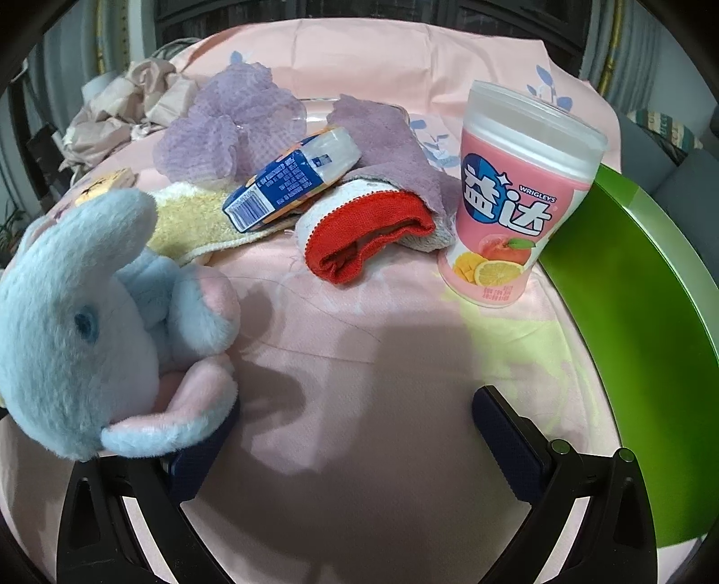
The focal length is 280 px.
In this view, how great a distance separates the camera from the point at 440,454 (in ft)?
0.244

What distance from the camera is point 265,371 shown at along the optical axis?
0.091m

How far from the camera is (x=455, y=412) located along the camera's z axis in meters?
0.083

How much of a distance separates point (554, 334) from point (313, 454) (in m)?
0.111

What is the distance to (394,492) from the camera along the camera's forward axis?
2.65 inches

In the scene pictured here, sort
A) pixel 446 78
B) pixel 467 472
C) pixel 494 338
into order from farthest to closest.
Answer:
pixel 446 78
pixel 494 338
pixel 467 472

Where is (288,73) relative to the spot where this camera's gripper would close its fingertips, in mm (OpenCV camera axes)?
(-116, -429, 201)

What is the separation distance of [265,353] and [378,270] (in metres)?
0.060

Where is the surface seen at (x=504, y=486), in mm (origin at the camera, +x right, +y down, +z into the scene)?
(47, 58, 67)

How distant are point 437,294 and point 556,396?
67 mm

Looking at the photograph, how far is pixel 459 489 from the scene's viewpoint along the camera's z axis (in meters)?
0.067

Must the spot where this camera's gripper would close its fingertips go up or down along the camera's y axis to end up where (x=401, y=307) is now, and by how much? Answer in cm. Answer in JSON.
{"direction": "up", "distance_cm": 3.7}

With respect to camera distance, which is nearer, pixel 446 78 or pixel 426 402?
pixel 426 402

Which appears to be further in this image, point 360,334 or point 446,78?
point 446,78

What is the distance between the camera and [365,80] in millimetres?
335

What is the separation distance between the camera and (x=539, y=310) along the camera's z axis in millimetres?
111

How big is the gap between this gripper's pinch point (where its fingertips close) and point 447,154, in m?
0.220

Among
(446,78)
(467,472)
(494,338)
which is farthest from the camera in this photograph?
(446,78)

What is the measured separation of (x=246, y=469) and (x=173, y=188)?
142mm

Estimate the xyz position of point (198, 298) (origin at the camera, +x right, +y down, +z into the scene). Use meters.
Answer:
(-0.051, -0.003, 0.079)

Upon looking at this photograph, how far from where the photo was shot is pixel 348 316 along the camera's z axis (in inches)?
4.16

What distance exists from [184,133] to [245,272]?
0.322ft

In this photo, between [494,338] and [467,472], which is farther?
[494,338]

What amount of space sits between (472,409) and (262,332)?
0.264 feet

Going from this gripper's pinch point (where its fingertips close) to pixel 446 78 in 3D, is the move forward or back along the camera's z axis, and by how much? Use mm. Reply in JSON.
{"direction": "forward", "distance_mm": 190}

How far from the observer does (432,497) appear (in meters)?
0.066

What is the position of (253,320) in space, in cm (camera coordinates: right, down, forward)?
(-4.1, 0.5, 10.3)
